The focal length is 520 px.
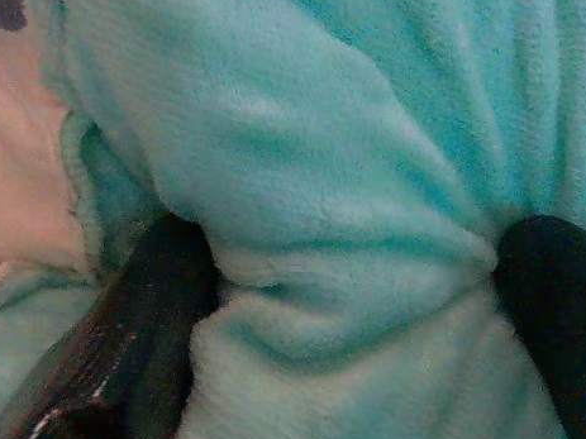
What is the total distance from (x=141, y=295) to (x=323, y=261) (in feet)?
0.08

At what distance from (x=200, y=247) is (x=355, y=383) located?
3.2 centimetres

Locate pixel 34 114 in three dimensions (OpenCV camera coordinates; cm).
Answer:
(-4.2, -1.7, 8.7)

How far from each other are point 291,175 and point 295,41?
0.02 metres

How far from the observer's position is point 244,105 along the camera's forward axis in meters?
0.07

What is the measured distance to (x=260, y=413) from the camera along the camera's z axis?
6.9 cm

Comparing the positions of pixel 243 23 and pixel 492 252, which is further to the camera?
pixel 492 252

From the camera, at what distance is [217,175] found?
7.0 centimetres

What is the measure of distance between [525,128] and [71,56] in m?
0.07

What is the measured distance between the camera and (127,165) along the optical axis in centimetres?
8.4

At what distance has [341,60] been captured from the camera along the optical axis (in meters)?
0.07

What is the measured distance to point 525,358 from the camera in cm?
8.6

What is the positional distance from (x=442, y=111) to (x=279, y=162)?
0.100 feet

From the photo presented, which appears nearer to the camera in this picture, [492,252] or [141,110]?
[141,110]

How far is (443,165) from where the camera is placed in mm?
83

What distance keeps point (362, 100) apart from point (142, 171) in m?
0.04

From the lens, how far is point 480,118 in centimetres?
8.2

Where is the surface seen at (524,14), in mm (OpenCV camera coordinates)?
(39, -34, 81)

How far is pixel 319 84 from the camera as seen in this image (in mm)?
70

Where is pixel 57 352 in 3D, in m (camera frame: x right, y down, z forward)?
(-0.029, 0.016, 0.066)
